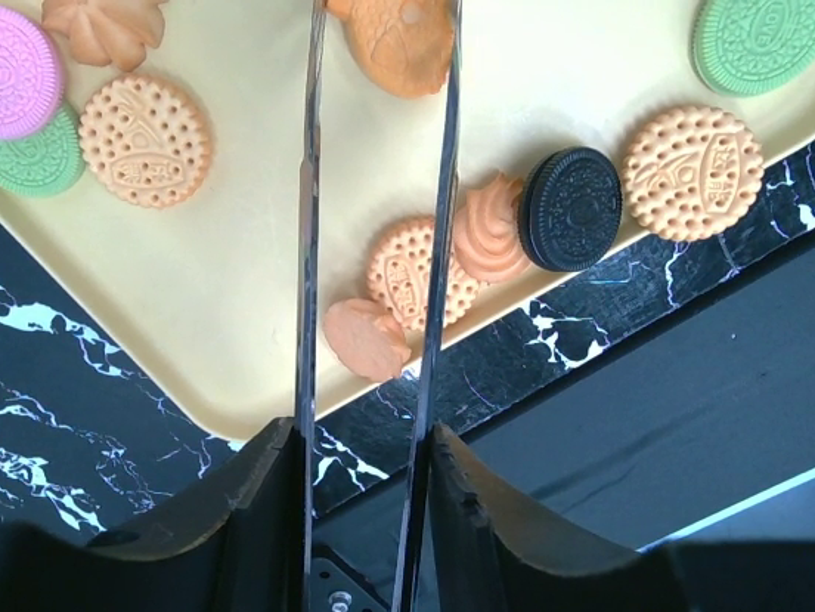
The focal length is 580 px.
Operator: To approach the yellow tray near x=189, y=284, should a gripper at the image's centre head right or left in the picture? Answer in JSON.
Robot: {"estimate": "left"}
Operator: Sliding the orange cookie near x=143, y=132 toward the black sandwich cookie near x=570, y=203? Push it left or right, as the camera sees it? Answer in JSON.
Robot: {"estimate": "right"}
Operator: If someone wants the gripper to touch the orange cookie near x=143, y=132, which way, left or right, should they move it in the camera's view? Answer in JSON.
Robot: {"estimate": "left"}
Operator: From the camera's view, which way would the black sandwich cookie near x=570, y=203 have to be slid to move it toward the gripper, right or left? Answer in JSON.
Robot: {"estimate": "left"}
